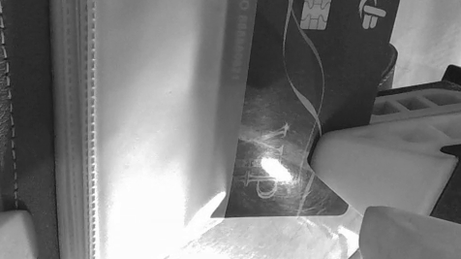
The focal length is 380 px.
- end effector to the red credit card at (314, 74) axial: 4 cm
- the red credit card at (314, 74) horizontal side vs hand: right
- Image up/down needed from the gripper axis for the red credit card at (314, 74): up
